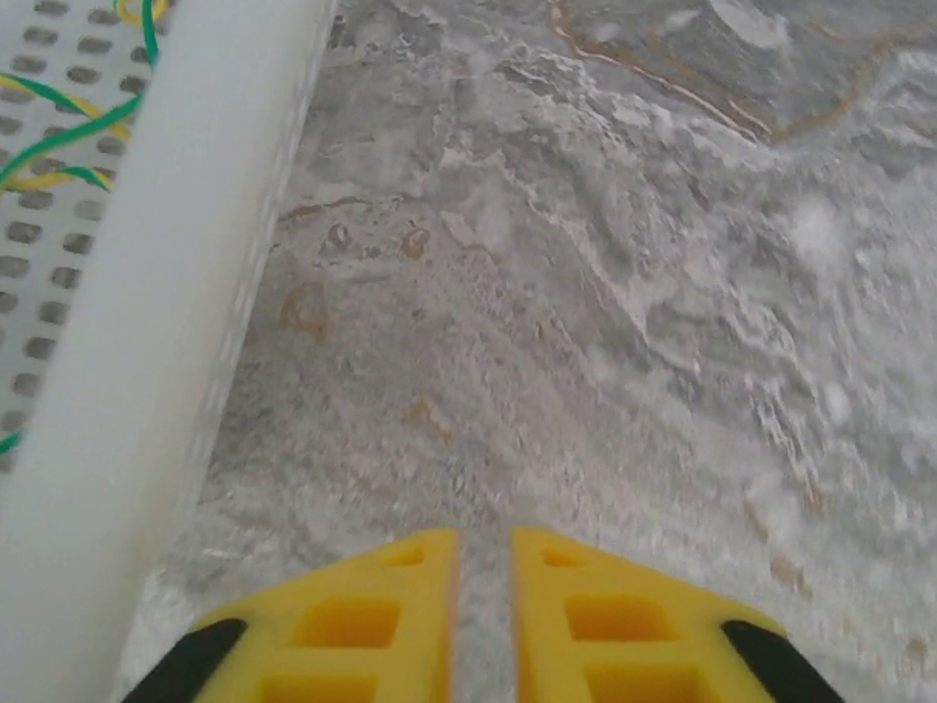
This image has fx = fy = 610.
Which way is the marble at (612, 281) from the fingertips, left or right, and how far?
Right 3.5 cm
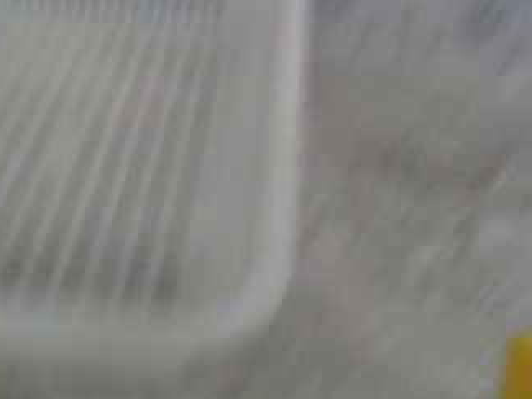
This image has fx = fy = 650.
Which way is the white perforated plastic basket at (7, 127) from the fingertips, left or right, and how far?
Left 14.3 cm
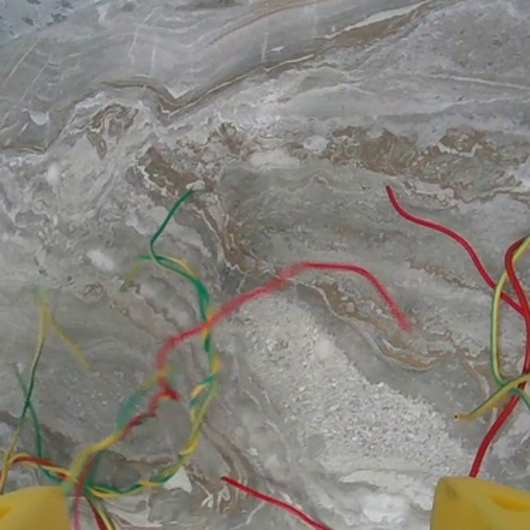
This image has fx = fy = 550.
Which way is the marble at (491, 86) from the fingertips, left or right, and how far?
Right 14.2 cm
